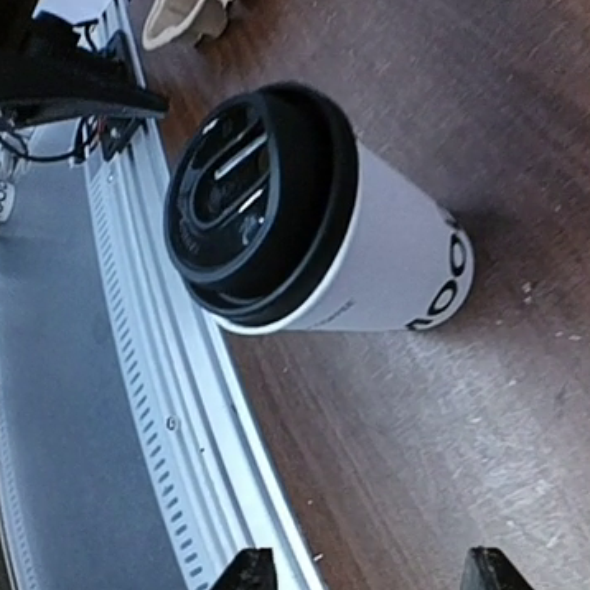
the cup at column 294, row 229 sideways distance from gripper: Left 2 cm
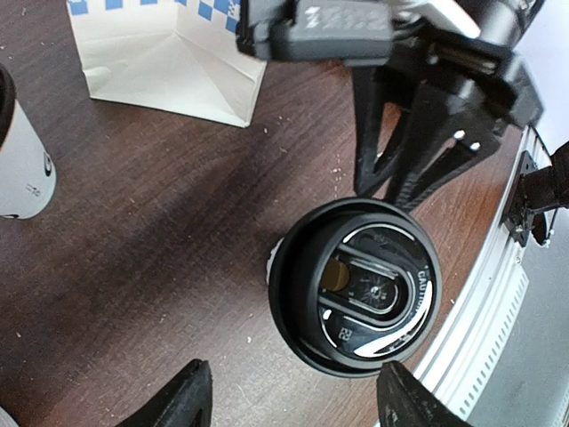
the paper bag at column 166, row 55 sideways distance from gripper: Left 10 cm
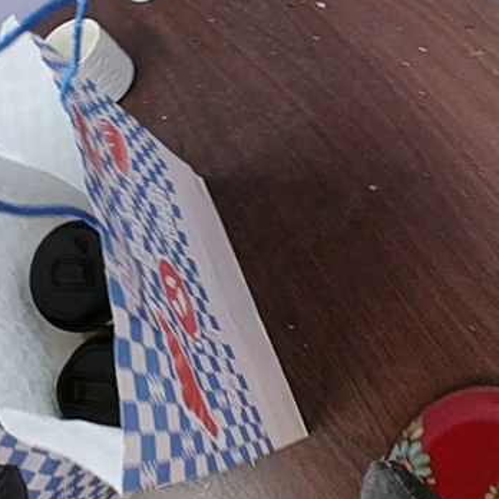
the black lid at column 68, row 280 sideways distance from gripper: Left 9 cm
